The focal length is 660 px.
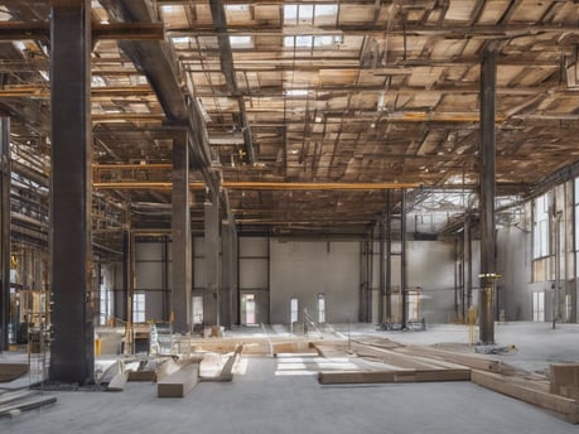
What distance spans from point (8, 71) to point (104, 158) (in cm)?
1454

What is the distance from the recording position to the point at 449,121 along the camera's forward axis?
1149 inches

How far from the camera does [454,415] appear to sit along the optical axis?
9449 millimetres

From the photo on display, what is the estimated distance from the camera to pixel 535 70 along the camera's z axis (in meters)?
24.1

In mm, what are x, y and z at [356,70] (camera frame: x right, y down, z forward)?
(2406, -5287, 23629)

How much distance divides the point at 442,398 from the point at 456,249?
48675 mm

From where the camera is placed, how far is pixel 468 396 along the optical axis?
11160mm

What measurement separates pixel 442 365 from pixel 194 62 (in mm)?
13567

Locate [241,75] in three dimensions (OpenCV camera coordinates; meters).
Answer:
(-1.75, -5.19, 24.21)

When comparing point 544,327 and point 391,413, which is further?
point 544,327

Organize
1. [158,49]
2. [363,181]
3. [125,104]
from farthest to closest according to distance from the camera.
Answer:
1. [363,181]
2. [125,104]
3. [158,49]

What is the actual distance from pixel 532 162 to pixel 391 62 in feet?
61.3

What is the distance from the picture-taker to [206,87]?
24.9 meters

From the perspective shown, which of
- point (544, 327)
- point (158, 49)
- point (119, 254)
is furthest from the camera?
point (119, 254)

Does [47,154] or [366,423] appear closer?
[366,423]

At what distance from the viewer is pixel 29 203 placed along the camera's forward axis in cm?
3696

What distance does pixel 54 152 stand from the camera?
41.7 feet

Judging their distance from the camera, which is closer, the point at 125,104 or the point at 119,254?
the point at 125,104

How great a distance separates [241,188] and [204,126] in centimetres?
1104

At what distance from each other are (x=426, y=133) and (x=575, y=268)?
53.0ft

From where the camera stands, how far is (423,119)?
2811 centimetres

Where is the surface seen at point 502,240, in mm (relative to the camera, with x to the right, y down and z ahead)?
(17651, 1933, 53826)

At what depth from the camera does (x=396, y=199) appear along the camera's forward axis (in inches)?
1834
